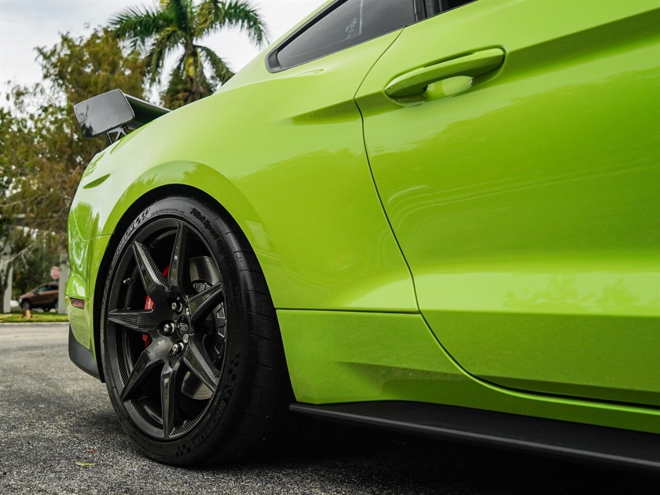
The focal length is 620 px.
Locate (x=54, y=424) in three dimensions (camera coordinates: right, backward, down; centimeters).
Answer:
(-101, -225, 65)

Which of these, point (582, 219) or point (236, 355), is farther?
point (236, 355)

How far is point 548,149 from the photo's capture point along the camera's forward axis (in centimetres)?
117

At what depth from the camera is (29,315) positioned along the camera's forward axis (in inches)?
628

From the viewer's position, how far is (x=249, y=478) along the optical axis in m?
1.63

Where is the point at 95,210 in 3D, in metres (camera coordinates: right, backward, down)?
(-0.85, -2.23, -0.14)

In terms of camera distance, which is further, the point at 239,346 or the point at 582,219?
the point at 239,346

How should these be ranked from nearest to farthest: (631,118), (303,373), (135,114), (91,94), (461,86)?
(631,118), (461,86), (303,373), (135,114), (91,94)

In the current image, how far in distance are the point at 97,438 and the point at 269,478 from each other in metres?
0.75

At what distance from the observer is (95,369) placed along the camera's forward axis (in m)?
2.14

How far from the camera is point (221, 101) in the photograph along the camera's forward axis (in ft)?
6.09

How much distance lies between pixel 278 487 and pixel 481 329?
70 centimetres

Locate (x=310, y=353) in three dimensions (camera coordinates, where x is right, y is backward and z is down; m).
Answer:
(-0.05, -1.55, 0.27)

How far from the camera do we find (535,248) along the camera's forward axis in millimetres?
1191

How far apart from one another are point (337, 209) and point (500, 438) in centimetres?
62

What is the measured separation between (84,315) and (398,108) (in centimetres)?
146

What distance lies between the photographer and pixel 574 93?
115 cm

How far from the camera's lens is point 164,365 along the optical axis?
1810mm

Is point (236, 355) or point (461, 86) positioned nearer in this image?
point (461, 86)

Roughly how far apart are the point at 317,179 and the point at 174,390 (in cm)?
75

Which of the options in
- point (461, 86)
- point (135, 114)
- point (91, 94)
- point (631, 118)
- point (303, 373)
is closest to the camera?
point (631, 118)

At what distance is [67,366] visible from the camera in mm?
4082

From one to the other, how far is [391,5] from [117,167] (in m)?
1.13
